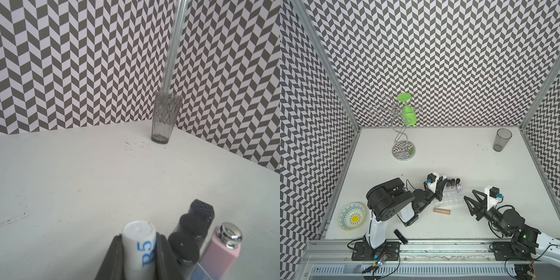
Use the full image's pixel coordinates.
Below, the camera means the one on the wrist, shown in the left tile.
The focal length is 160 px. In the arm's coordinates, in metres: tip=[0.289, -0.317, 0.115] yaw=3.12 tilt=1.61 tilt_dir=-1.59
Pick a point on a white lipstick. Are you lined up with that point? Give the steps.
White lipstick: pixel (138, 245)
Where the gripper would land if lowered vertically: (134, 239)
Offset right in the image: about 0.001 m
Offset up in the image: about -0.010 m
Image right, in the arm's axes = (cos(yaw), sin(yaw)) = (cos(3.12), sin(3.12)) = (-1.000, 0.022)
Image up, in the arm's axes = (-sin(yaw), cos(yaw)) = (-0.022, -1.000)
Move = offset right * image right + offset up * image up = 0.001 * (-1.000, 0.022) + (-0.010) * (-0.022, -1.000) = (-0.001, 0.010) m
New position = tip + move = (0.289, -0.317) + (-0.001, 0.010) = (0.288, -0.307) m
Distance to move = sqrt((-0.001)^2 + 0.010^2) = 0.010 m
Lined up (within 0.02 m)? 0.010 < 0.02, so yes
